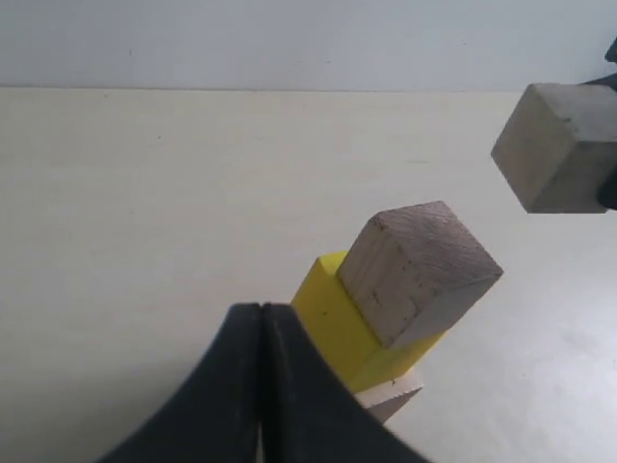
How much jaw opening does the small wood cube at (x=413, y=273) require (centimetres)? 6.9cm
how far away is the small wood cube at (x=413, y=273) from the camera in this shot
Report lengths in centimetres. 25.1cm
